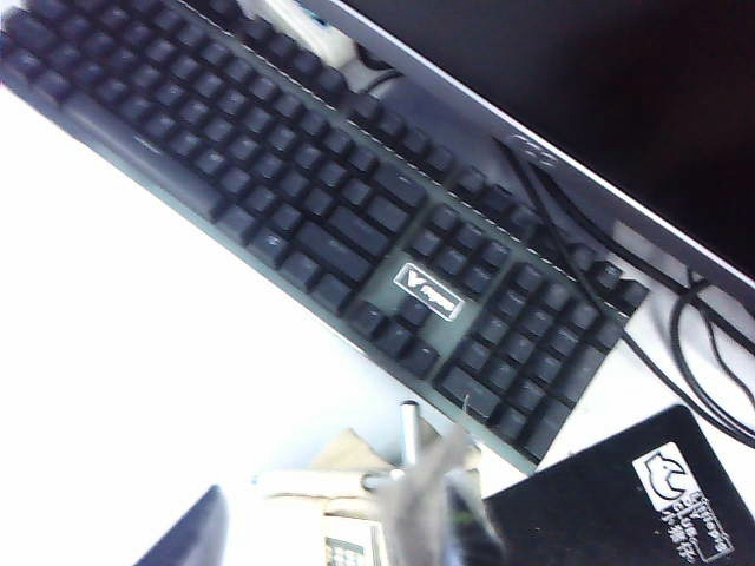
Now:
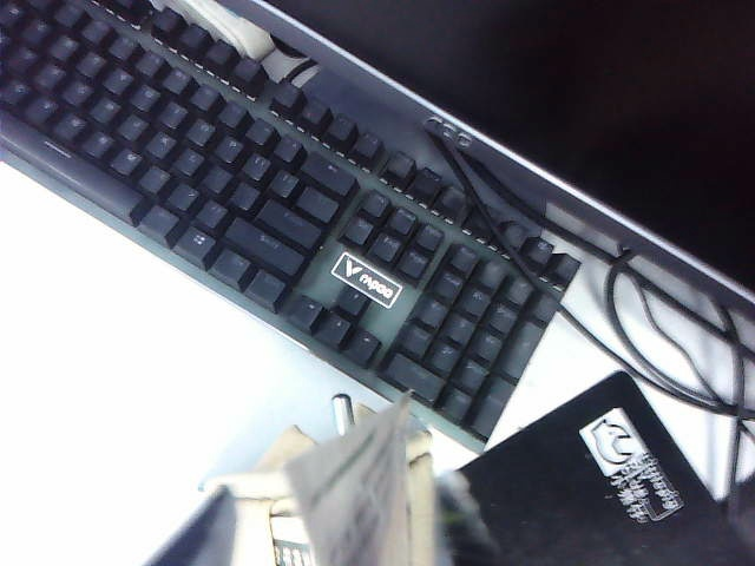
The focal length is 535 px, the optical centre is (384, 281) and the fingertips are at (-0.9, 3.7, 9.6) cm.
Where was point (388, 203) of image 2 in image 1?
[456, 217]
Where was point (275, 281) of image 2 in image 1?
[341, 285]
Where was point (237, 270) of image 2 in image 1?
[305, 272]
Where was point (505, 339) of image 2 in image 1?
[565, 361]
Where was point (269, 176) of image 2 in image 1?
[342, 183]
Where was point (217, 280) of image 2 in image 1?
[286, 280]
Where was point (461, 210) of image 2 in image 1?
[529, 228]
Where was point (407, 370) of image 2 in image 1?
[464, 385]
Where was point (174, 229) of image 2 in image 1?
[249, 228]
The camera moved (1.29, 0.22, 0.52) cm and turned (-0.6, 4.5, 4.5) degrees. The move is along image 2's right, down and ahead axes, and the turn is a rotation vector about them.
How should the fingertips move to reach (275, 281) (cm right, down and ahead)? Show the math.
Same point in image 1: (341, 285)
Lens distortion: small
Corrected for the turn = (341, 285) rotated by (0.6, -4.5, -4.5) degrees = (299, 284)
Parallax in x = 299 - 275 = 24 px
Pixels from centre = 299 - 384 = -85 px
Depth = (focal length * move right - pixels from centre * move ahead) / parallax = (535 * 1.29 - (-85) * 0.52) / 24 = (690.15 - (-44.2)) / 24 = 734.35 / 24 = 30.6 cm
Right of the camera = (x - centre x) * depth / focal length = (275 - 384) * 30.6 / 535 = -6.2 cm
Down from the camera = (y - centre y) * depth / focal length = (281 - 281) * 30.6 / 535 = 0.0 cm
From the fingertips = (right, down, depth) - fingertips = (-6.2, 0.0, 30.6) - (-0.9, 3.7, 9.6) = (-5.3, -3.7, 21.0) cm
Is that point where the fingertips would close? no
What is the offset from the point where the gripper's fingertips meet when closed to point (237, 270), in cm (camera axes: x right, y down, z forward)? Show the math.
Same point in image 1: (305, 272)
Lens distortion: small
Corrected for the turn = (305, 272) rotated by (0.6, -4.5, -4.5) degrees = (261, 274)
Parallax in x = 261 - 237 = 24 px
Pixels from centre = 261 - 384 = -123 px
Depth = (focal length * move right - pixels from centre * move ahead) / parallax = (535 * 1.29 - (-123) * 0.52) / 24 = (690.15 - (-63.96)) / 24 = 754.11 / 24 = 31.4 cm
Right of the camera = (x - centre x) * depth / focal length = (237 - 384) * 31.4 / 535 = -8.6 cm
Down from the camera = (y - centre y) * depth / focal length = (270 - 281) * 31.4 / 535 = -0.6 cm
From the fingertips = (right, down, depth) - fingertips = (-8.6, -0.6, 31.4) - (-0.9, 3.7, 9.6) = (-7.7, -4.3, 21.8) cm
Is that point where the fingertips would close? no
